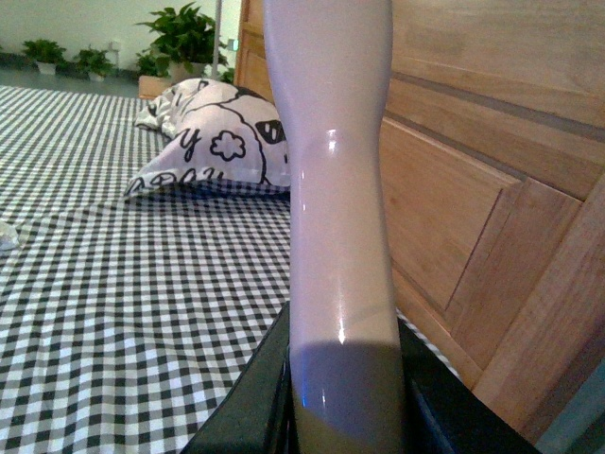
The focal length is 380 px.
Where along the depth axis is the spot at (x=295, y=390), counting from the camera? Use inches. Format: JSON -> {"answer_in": 2.9}
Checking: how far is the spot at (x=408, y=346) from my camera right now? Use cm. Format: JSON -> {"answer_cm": 8.0}
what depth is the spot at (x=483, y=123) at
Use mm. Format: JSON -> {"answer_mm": 464}
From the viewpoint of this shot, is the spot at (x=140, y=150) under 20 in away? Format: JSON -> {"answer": false}
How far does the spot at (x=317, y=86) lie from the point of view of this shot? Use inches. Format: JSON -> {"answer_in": 3.9}
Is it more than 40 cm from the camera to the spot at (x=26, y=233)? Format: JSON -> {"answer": true}
